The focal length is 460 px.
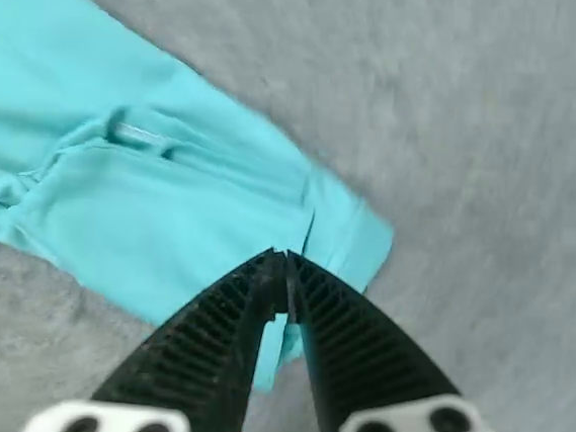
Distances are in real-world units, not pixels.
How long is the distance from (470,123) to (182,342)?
21.1 cm

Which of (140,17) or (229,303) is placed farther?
(140,17)

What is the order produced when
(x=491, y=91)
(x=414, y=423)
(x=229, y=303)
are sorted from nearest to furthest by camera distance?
(x=414, y=423), (x=229, y=303), (x=491, y=91)

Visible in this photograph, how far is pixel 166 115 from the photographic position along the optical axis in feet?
0.724

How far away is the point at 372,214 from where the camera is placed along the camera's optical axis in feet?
0.805

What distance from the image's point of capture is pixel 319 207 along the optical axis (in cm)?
24.1

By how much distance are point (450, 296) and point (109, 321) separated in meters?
0.184

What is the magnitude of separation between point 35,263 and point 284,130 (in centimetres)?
13.5

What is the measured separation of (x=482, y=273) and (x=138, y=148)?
0.657 feet

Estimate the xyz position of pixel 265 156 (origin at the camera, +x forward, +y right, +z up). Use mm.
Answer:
(232, -11, 30)

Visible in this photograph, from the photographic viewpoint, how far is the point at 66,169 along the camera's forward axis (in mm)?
214

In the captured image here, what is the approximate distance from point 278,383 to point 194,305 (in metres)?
0.159

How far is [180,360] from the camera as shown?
92 mm

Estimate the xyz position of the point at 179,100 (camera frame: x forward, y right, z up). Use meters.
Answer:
(0.221, -0.052, 0.055)

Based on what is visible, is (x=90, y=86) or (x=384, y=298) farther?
(x=384, y=298)

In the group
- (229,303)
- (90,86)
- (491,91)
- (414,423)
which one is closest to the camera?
(414,423)

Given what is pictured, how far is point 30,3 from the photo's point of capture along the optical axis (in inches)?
8.05

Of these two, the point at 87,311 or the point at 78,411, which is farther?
the point at 87,311

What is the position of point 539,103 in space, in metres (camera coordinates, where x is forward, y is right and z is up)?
(0.257, 0.142, 0.063)

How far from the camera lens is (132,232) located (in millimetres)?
225

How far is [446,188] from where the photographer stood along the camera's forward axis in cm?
25.3

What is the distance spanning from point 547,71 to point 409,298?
15.0 centimetres

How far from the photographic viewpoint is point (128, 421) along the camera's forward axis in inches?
2.96
